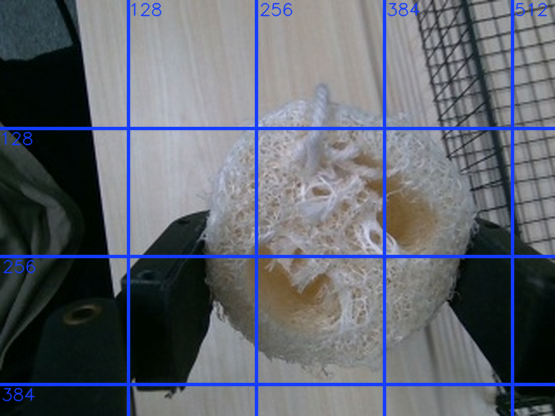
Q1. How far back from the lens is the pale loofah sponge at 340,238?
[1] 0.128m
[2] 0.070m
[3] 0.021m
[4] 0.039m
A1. 2

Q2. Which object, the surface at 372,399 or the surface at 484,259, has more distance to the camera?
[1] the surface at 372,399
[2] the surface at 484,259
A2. 1

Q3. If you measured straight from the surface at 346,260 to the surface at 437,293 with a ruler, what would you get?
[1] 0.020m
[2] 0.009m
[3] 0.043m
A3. 1

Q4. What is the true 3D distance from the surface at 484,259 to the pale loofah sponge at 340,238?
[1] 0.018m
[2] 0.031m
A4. 2

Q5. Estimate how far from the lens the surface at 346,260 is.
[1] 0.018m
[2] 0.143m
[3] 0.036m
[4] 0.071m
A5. 4

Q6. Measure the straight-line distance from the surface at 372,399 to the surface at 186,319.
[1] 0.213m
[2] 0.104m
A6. 1

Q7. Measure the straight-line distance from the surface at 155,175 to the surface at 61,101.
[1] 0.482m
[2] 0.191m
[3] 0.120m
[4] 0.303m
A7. 2

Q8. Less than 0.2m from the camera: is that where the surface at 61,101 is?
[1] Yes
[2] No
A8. 2

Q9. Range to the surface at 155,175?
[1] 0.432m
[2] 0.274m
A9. 2

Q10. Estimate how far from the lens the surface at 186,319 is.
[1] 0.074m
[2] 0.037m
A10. 1

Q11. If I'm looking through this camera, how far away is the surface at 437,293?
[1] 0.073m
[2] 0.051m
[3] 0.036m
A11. 1

